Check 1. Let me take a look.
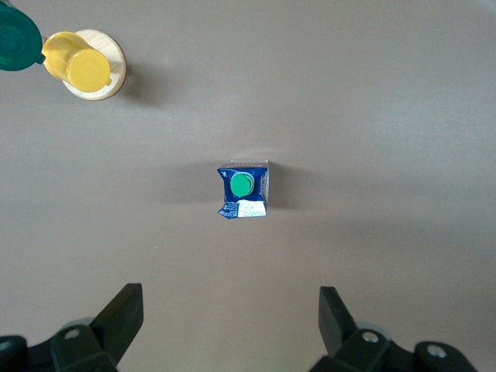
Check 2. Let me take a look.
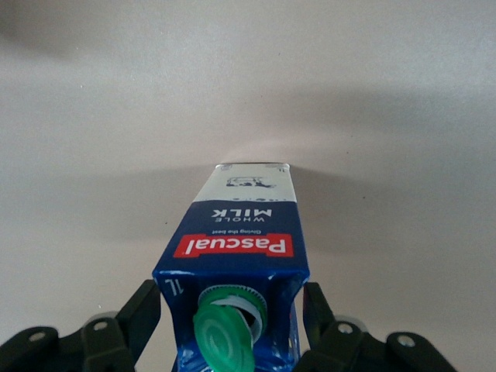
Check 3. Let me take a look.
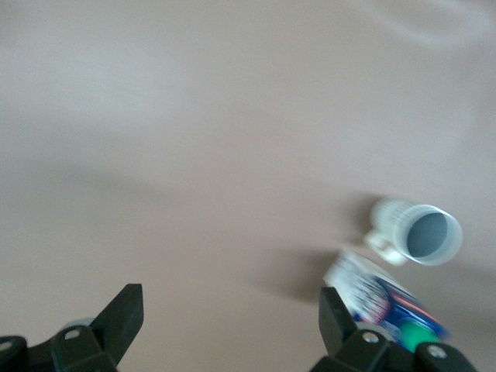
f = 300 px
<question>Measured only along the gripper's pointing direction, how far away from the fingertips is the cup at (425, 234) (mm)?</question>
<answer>About 330 mm.</answer>
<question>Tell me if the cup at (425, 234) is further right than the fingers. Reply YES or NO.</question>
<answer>YES.</answer>
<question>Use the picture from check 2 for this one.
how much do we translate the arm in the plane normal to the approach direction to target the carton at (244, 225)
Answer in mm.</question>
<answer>7 mm right, then 42 mm up.</answer>
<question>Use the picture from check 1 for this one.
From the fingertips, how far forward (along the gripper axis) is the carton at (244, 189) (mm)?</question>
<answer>About 245 mm.</answer>
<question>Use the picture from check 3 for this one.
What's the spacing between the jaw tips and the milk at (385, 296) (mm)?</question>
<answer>About 317 mm.</answer>
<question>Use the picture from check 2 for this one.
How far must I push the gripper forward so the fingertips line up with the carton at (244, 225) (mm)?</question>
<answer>About 8 mm.</answer>
